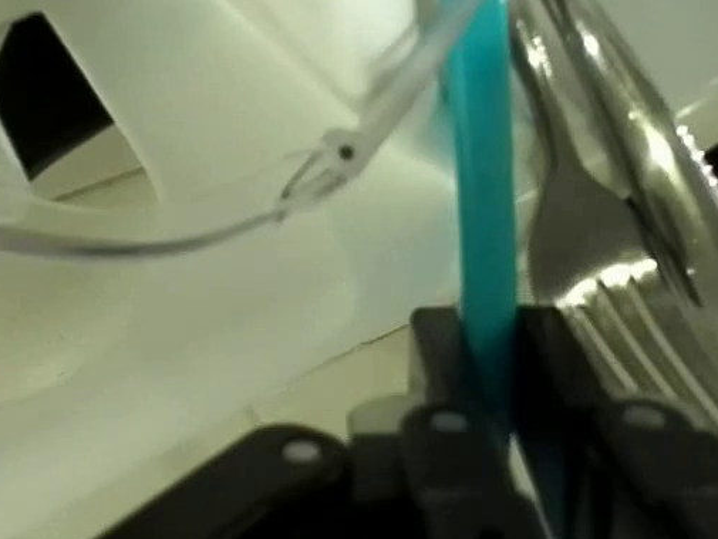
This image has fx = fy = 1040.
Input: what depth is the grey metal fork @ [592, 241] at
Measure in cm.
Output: 18.6 cm
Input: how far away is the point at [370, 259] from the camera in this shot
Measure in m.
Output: 0.179 m
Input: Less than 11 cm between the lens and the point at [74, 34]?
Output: no
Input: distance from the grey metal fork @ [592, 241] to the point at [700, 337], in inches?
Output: 1.0 in
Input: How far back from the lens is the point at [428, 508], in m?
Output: 0.103 m
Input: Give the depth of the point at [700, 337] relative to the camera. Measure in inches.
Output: 7.4 in
